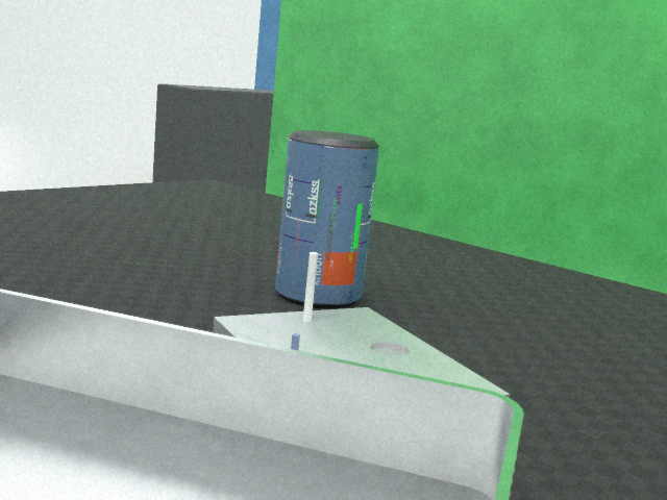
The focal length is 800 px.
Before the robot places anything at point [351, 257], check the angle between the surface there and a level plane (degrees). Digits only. 90
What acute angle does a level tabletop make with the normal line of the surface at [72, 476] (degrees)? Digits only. 90
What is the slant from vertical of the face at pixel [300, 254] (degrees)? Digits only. 0
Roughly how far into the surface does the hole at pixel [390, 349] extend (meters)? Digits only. 0.004
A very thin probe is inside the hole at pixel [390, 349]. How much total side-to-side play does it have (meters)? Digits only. 0.024
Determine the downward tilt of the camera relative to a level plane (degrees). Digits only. 13
